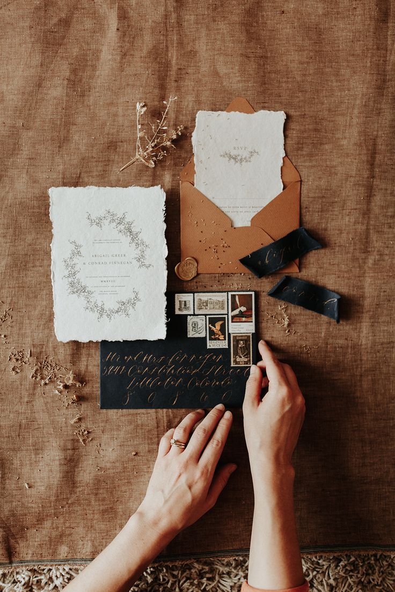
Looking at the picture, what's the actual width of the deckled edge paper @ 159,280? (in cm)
13.4 cm

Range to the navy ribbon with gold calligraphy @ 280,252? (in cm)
58.4 cm

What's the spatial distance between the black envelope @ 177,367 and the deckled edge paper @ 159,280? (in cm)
10.5 cm

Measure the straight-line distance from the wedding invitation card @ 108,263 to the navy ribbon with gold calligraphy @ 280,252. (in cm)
20.1 cm

